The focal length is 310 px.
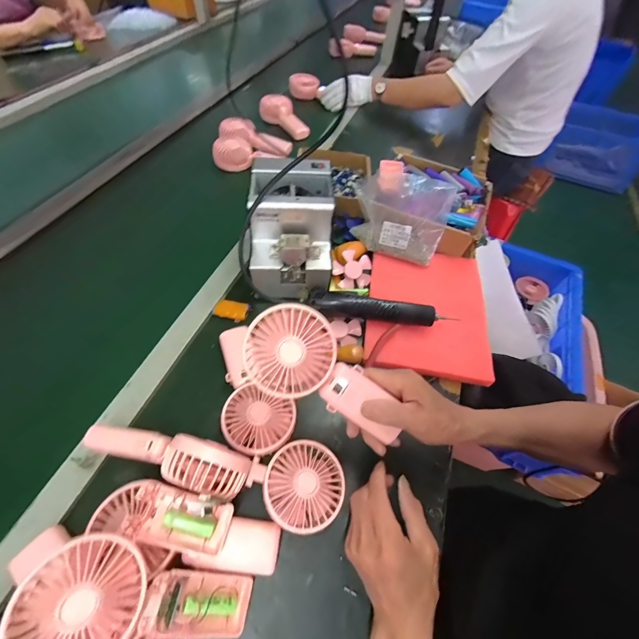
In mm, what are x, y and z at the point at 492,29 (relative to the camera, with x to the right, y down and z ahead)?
(403, -676, 715)

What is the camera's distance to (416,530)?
28.8 centimetres

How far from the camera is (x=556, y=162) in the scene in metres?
1.61

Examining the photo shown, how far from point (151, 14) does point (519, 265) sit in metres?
1.49

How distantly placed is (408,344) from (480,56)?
32.06 inches

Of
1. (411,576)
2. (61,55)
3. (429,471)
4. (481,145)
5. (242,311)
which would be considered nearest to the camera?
(411,576)

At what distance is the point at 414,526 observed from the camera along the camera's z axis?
291 millimetres

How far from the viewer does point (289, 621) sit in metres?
0.31

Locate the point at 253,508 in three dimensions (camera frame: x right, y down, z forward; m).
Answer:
(-0.072, 0.206, 0.336)

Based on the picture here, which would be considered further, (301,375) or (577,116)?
(577,116)

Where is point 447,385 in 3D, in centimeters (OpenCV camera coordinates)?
(18.9, 9.9, 45.6)

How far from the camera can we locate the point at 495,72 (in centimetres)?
80.6

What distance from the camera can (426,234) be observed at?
52.9cm

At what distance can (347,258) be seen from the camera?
1.763ft

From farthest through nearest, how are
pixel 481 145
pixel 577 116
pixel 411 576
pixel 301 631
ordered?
pixel 577 116 → pixel 481 145 → pixel 301 631 → pixel 411 576

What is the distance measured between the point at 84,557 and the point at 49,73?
4.258 feet

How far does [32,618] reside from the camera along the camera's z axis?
0.740ft

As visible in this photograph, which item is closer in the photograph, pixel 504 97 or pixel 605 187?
pixel 504 97

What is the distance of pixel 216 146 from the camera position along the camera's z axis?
0.70m

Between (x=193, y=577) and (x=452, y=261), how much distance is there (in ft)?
1.90

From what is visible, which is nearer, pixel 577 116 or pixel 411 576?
pixel 411 576

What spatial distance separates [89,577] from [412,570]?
0.867ft

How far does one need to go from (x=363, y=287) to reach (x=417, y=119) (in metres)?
0.64
